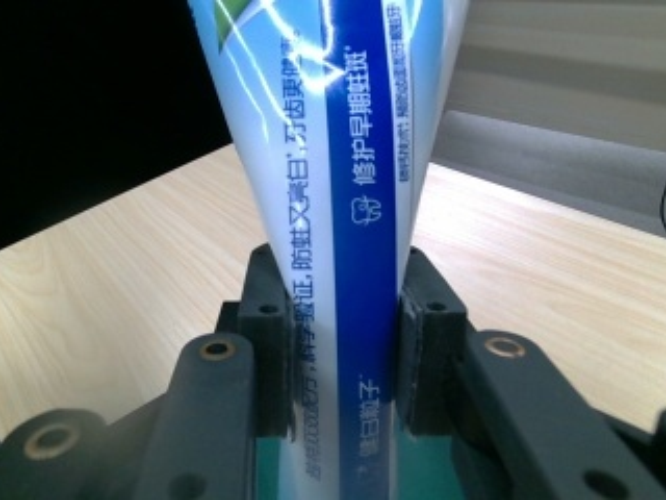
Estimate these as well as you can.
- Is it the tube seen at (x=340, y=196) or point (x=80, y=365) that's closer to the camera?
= tube seen at (x=340, y=196)
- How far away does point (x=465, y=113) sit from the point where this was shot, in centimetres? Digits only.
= 160.9
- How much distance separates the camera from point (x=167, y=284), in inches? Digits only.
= 13.6
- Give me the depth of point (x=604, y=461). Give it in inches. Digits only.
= 2.1
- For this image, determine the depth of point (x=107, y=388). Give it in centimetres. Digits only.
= 27.2
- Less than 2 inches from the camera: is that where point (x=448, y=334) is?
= No.
